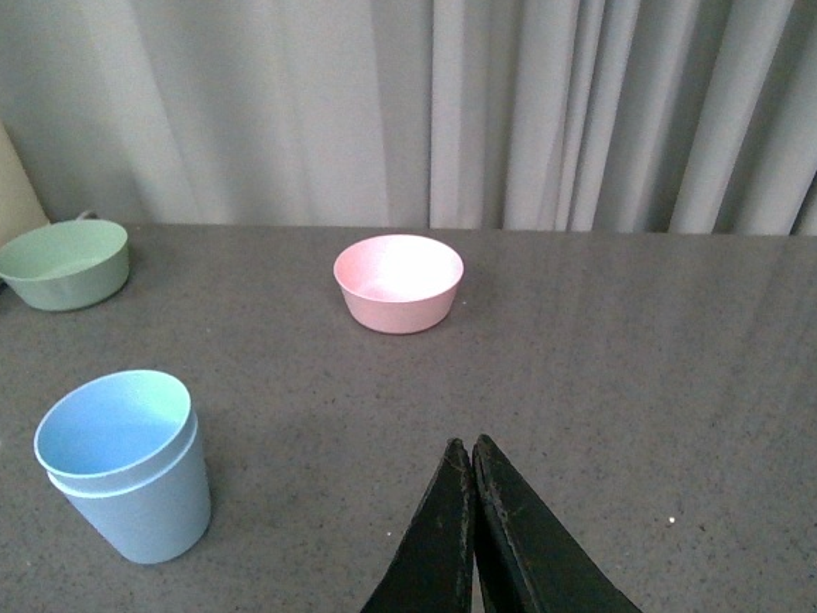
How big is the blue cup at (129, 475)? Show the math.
Actual span ≈ 11.2 cm
Edge pixels: (97, 379), (158, 561)
Span in the image = √((158 - 97)² + (561 - 379)²) = 192 px
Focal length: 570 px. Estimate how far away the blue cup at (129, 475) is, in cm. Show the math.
Distance = focal length · actual span / span in the image = 570 · 11.2 / 192 = 33.2 cm
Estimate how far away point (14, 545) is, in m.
0.340
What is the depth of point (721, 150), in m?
0.624
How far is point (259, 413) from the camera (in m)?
0.437
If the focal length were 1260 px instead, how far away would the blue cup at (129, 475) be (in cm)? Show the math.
Distance = focal length · actual span / span in the image = 1260 · 11.2 / 192 = 73.5 cm
